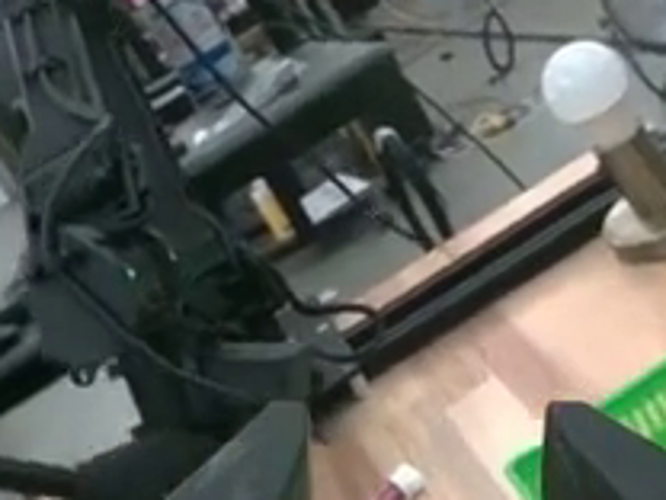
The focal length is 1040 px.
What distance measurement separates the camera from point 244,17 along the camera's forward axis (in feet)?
5.54

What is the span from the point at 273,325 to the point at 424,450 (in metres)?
0.19

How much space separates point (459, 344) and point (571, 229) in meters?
0.13

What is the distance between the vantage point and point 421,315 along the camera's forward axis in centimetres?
80.8

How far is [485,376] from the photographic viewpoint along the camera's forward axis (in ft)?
2.33

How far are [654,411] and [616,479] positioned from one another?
44.1 centimetres

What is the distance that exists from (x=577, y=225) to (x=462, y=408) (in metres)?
0.20

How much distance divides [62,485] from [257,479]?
737 millimetres

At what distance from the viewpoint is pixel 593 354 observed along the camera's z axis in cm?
66.0

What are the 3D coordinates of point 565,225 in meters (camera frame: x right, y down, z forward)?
(0.183, -0.019, 0.822)

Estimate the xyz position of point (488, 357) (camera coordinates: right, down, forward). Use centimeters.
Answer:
(10.9, 7.6, 73.1)

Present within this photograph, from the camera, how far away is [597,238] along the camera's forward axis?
0.80 meters

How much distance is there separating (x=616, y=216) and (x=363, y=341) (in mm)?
218

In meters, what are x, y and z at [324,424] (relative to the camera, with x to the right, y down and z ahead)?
(-0.006, 0.130, 0.773)

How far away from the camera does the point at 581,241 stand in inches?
31.98

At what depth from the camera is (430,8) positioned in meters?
4.67

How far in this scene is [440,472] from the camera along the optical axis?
0.64 metres

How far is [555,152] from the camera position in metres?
3.43
